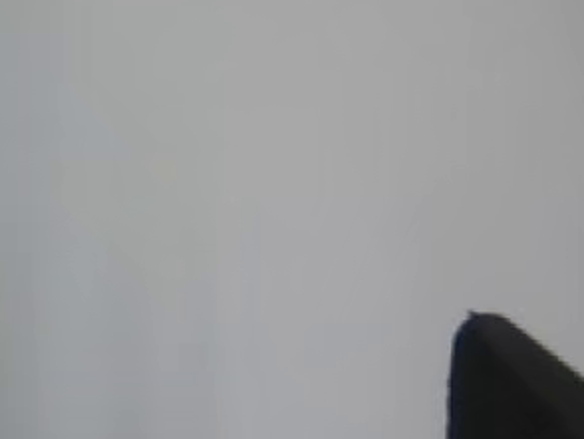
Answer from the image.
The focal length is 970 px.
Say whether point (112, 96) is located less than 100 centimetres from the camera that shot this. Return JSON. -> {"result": true}
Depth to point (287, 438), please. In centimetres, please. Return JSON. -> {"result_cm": 37.2}
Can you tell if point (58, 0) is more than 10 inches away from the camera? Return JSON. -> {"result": true}
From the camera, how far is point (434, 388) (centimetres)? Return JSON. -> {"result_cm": 38.9}
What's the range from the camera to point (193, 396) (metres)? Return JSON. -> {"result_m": 0.375}
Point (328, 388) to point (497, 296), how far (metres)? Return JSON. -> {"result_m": 0.082}
